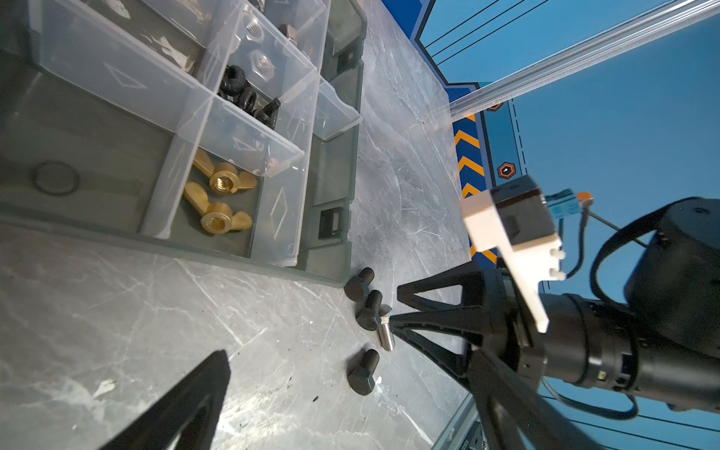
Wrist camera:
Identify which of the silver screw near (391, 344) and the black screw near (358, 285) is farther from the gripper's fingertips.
The silver screw
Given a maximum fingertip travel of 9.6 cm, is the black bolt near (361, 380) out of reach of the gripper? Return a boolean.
True
